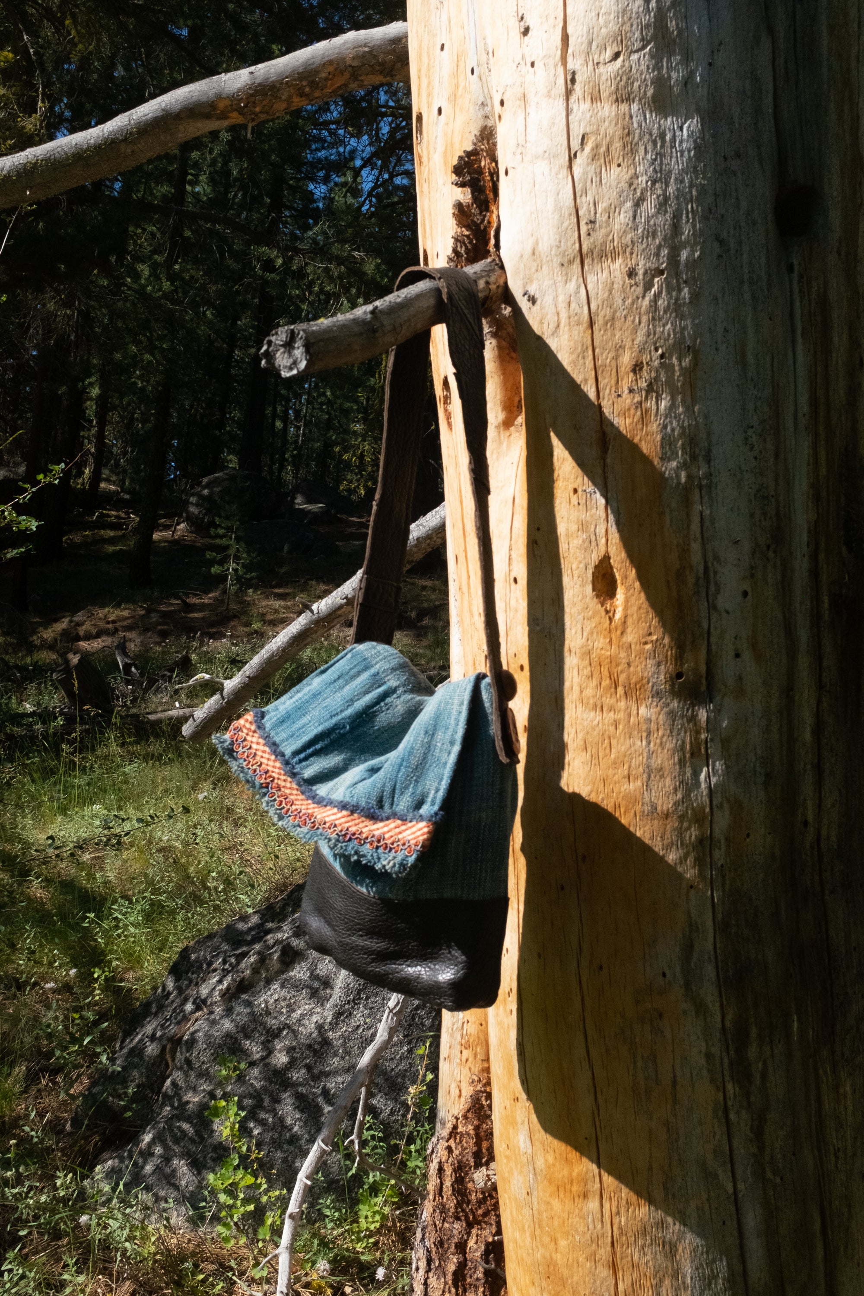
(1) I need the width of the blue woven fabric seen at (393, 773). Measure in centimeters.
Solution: 22.2 cm
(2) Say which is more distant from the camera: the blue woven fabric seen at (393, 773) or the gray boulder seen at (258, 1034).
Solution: The gray boulder
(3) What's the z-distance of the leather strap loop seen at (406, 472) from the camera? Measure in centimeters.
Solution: 113.7 cm
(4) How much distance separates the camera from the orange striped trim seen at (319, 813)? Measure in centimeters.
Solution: 102.0 cm
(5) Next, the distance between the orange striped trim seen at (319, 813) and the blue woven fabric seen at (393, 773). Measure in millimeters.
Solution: 69 mm
